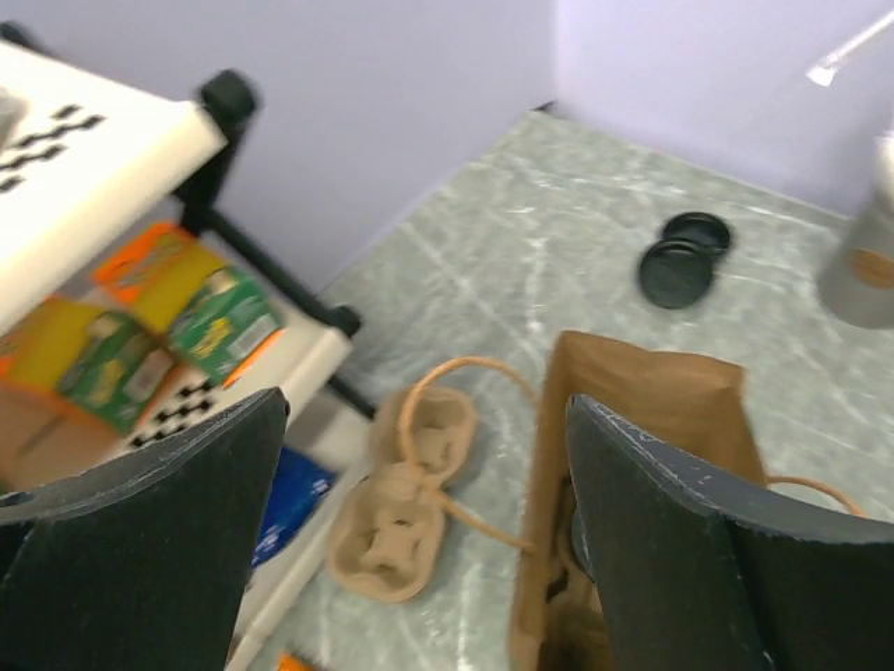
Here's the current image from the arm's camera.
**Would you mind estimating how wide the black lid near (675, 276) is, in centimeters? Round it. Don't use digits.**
Nine centimetres.

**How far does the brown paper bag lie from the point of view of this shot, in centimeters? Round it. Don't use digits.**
Thirty-six centimetres.

